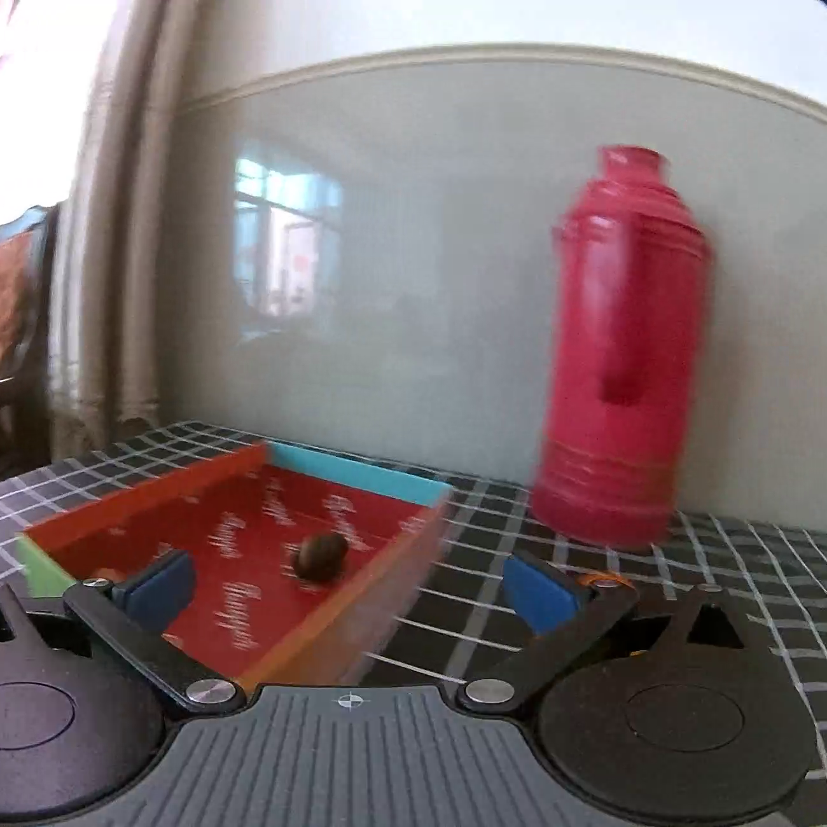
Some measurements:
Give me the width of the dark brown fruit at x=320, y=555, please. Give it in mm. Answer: Close to 31 millimetres.
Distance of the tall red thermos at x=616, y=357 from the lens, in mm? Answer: Looks like 323 millimetres.
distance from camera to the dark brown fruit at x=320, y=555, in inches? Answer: About 11.7 inches from the camera.
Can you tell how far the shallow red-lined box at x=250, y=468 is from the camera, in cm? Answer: It's roughly 38.9 centimetres from the lens.
